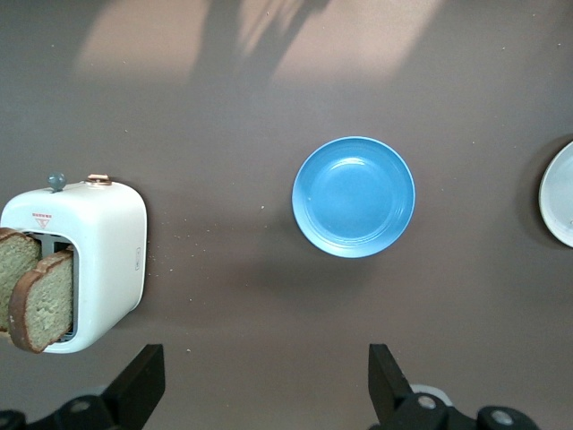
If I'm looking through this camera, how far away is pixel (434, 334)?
63.1 centimeters.
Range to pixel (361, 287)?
61.6 centimeters.
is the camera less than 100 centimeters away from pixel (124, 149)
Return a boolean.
True
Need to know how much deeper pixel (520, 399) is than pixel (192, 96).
9.0 centimeters.
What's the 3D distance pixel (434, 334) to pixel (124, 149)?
63.5 centimeters.
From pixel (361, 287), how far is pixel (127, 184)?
44.3 centimeters.
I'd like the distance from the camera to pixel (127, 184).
58.9 centimeters.
